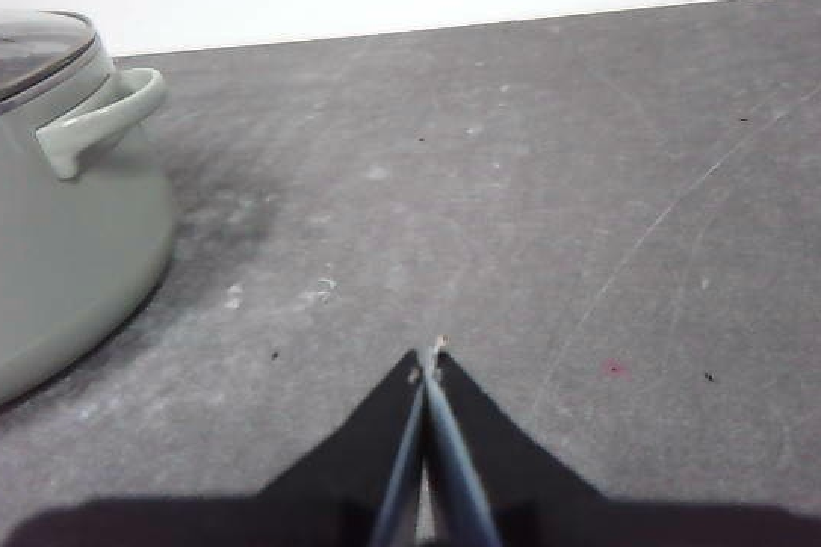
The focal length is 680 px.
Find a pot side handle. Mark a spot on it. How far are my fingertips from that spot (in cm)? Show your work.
Where the fingertips would meet: pixel (425, 366), depth ≈ 13.4 cm
Pot side handle: pixel (73, 132), depth ≈ 29.1 cm
Forward = object depth - fingertip depth = 29.1 - 13.4 = 15.7 cm
Right of the fingertips ≈ -15.0 cm
Down from the fingertips ≈ -7.0 cm
Distance = √(forward² + right² + down²) = √(15.7² + (-15.0)² + (-7.0)²) = 22.8 cm
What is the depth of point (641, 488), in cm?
24.1
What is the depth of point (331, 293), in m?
0.36
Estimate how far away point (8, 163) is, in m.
0.28
